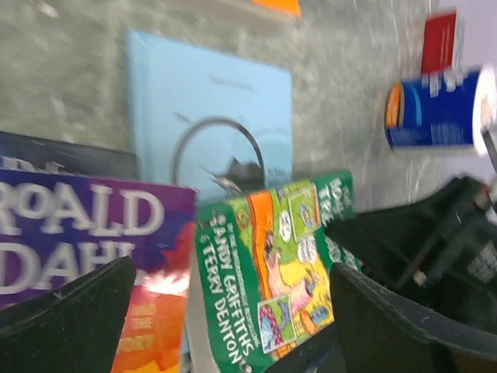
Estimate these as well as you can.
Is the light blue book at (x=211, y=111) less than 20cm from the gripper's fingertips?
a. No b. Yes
b
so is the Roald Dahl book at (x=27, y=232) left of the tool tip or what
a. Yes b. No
a
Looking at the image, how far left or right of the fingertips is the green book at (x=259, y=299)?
right: 1.6cm
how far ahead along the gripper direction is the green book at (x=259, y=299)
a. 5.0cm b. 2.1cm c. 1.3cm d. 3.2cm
a
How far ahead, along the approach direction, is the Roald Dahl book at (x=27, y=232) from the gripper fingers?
1.9cm
